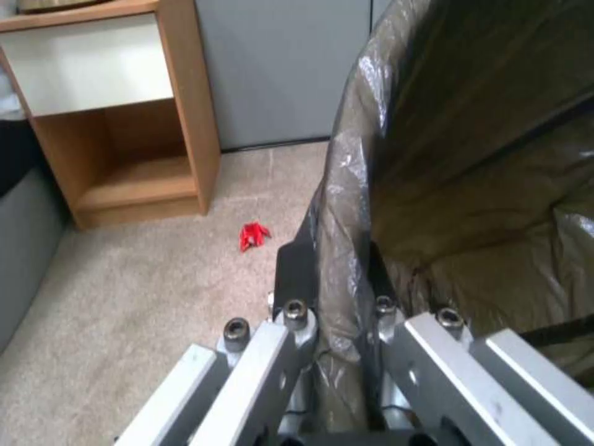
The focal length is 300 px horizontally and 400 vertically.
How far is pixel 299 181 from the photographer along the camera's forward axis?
41.25 inches

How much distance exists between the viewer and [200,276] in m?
0.78

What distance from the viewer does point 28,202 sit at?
30.62 inches

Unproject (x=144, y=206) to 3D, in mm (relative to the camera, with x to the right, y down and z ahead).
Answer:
(-468, -34, 948)

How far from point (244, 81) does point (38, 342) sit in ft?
2.70

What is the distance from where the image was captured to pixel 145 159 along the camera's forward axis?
1.09m

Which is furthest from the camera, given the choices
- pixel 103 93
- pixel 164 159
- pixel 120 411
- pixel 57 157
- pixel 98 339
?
pixel 164 159

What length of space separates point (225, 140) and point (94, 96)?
0.49 m

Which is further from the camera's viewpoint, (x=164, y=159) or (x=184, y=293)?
(x=164, y=159)

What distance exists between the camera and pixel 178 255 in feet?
2.77

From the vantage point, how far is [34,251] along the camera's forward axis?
782 mm

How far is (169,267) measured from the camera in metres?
0.81

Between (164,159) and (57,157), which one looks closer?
(57,157)

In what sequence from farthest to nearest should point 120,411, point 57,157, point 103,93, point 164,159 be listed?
1. point 164,159
2. point 57,157
3. point 103,93
4. point 120,411

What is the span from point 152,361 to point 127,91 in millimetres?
500

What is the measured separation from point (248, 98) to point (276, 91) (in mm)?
107

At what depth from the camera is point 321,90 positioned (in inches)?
44.88

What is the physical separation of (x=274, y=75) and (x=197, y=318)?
0.71 metres

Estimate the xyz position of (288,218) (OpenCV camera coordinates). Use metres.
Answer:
(-0.021, -0.007, 0.916)

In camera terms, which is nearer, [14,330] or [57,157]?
[14,330]

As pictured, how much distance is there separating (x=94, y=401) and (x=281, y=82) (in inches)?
35.38

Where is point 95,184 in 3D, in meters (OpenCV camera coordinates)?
(-0.651, -0.088, 0.993)

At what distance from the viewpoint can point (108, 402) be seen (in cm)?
57.6
